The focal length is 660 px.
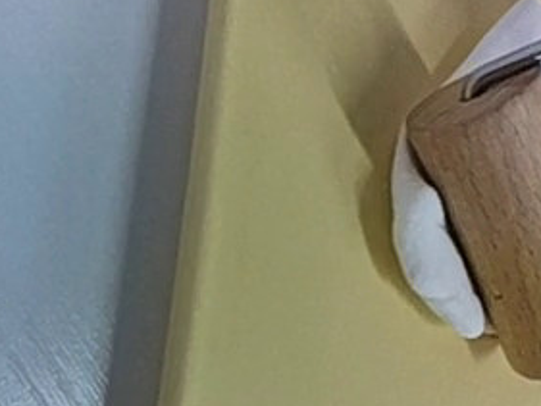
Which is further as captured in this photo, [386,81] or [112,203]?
[386,81]

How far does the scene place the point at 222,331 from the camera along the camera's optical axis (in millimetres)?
105

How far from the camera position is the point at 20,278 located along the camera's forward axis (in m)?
0.091

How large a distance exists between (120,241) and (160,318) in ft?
0.045

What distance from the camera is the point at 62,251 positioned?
9.5 cm

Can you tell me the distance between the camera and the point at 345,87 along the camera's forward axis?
0.129 meters

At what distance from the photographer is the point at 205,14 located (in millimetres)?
113

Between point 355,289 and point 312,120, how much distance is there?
3.2 cm

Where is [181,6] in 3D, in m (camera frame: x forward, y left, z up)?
(0.112, 0.015, 0.035)

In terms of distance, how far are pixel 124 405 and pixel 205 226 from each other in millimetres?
32

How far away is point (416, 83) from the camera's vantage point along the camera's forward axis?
140 mm

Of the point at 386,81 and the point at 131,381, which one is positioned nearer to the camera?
the point at 131,381

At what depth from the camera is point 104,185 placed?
0.329 feet

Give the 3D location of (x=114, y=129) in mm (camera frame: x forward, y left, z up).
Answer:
(102, 25, 12)

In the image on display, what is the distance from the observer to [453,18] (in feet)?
0.496

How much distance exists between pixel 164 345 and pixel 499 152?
6.5cm

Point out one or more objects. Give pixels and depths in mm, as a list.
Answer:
- roller (516, 224): 112 mm
